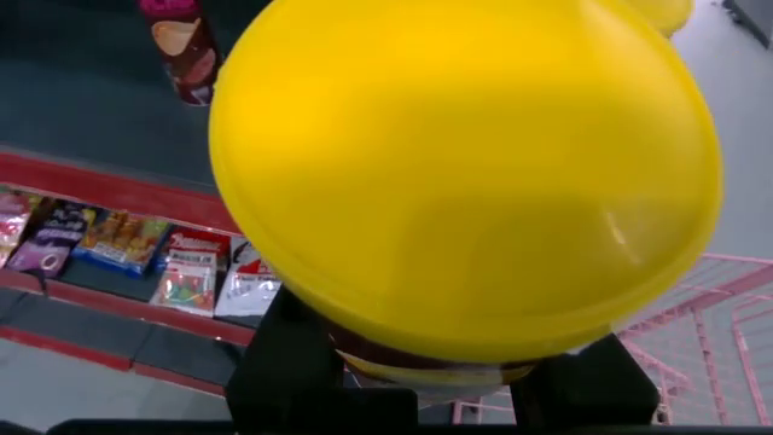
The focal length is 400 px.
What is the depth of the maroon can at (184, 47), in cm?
40.8
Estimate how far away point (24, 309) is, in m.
1.130
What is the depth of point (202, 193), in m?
0.390
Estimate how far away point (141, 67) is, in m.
0.520
